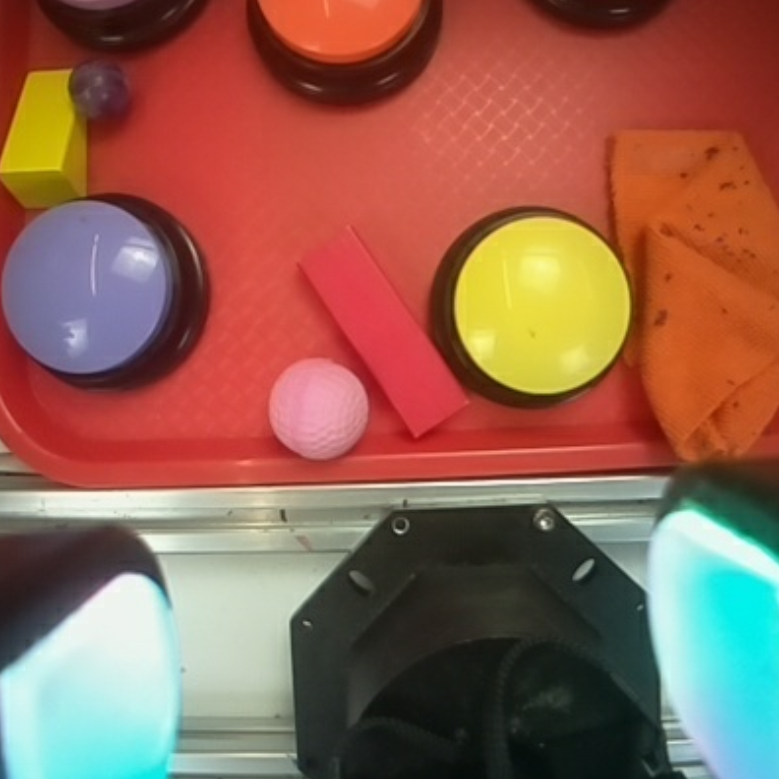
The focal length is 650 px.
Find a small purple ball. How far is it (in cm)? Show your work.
Position in the image: (99, 91)
Opposite edges: (71, 91), (128, 91)
Apparent span = 128 - 71 = 57 px
Actual span: about 2.4 cm
Depth = focal length * actual span / apparent span = 650 * 2.4 / 57 = 27.4 cm
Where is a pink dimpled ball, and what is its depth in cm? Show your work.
Position in the image: (315, 406)
Opposite edges: (268, 409), (368, 409)
Apparent span = 368 - 268 = 100 px
Actual span: about 4.0 cm
Depth = focal length * actual span / apparent span = 650 * 4.0 / 100 = 26.0 cm
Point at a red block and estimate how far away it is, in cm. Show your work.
Position in the image: (384, 331)
Opposite edges: (325, 244), (443, 421)
Apparent span = sqrt((443 - 325)^2 + (421 - 244)^2) = 213 px
Actual span: about 9.1 cm
Depth = focal length * actual span / apparent span = 650 * 9.1 / 213 = 27.8 cm
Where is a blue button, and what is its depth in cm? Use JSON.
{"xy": [87, 286], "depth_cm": 25.5}
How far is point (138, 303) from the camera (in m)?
0.26
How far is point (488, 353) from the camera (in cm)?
26.0
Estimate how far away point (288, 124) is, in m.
0.29
